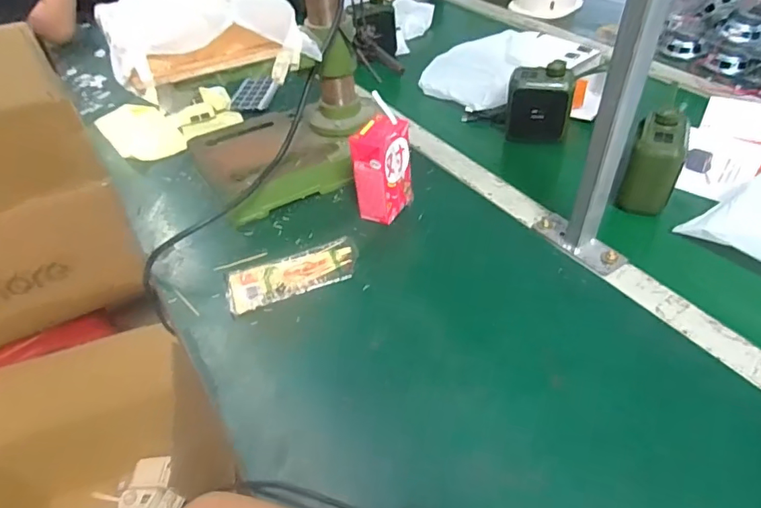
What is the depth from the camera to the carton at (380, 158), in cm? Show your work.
Opposite edges: (375, 90), (383, 225)
Real size across the view ≈ 15.8 cm
Size in pixels = √((383 − 375)² + (225 − 90)²) = 135 px
Focal length ≈ 480 px
Distance from the camera = focal length × real size / size in pixels = 480 × 15.8 / 135 = 56.2 cm
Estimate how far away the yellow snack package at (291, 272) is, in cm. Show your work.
Opposite edges: (226, 295), (356, 256)
Real size across the view ≈ 15.0 cm
Size in pixels = √((356 − 226)² + (295 − 256)²) = 136 px
Distance from the camera = focal length × real size / size in pixels = 480 × 15.0 / 136 = 52.9 cm
